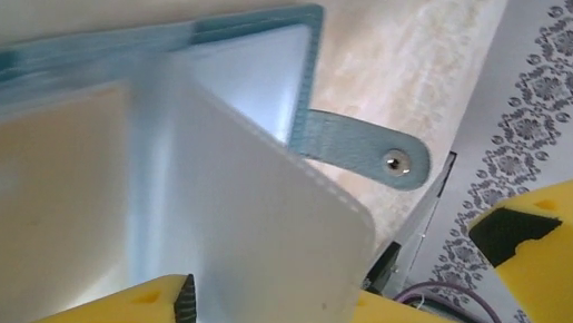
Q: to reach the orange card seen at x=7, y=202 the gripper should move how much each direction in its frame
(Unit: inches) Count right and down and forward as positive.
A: (-1.8, -0.9, 0.0)
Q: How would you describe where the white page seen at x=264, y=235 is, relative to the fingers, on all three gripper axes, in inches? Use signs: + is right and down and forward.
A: (0.1, -1.0, -0.5)
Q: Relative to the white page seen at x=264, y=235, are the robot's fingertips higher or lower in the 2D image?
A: lower
